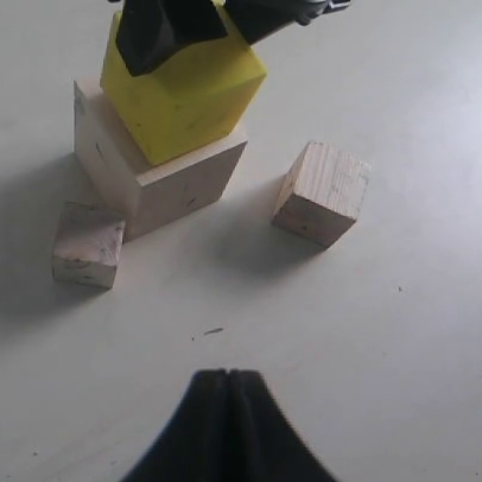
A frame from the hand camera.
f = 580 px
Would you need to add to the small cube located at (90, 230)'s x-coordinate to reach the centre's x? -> Yes.
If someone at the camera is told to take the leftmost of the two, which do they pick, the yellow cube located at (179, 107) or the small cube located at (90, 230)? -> The small cube.
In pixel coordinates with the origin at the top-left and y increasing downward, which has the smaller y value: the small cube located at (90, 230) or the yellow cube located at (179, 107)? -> The yellow cube.
